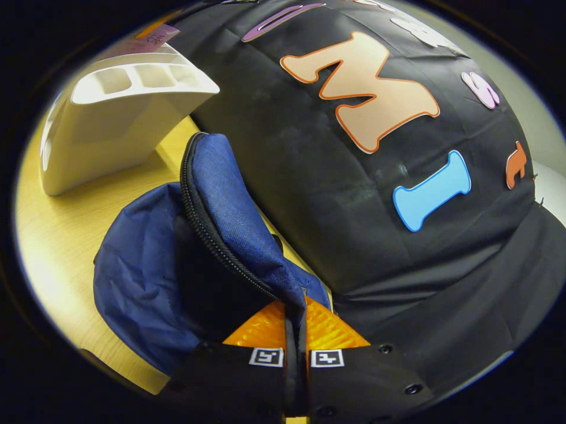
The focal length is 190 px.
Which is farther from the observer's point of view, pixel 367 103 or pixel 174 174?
pixel 367 103

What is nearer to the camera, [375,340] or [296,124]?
[296,124]

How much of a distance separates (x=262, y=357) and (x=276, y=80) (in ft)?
1.81

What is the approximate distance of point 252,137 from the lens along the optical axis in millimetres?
457

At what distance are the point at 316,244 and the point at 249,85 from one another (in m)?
0.54

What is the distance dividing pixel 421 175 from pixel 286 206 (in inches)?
15.10

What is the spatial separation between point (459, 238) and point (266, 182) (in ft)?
2.20

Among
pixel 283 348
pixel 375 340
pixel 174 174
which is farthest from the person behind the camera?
pixel 375 340

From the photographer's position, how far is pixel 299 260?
549 mm

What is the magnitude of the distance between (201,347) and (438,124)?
0.64m

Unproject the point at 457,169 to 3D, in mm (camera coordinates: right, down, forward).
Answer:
(503, -149, 363)

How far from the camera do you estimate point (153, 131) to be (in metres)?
0.19

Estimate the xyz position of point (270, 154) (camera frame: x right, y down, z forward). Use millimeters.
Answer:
(-33, -166, 464)

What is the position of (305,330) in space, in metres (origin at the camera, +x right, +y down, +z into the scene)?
(0.010, 0.072, 0.082)

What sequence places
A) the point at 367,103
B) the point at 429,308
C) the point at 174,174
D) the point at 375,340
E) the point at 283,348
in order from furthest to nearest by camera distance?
the point at 375,340, the point at 429,308, the point at 367,103, the point at 174,174, the point at 283,348

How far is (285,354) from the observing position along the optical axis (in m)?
0.06

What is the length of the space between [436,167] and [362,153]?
227 millimetres

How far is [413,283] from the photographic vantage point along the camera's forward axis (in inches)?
19.78

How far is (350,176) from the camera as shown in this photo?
1.442ft

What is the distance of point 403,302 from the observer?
1.779 feet

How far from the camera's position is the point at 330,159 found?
0.43 m

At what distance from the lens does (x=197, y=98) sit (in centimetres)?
18.3

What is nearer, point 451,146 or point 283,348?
point 283,348
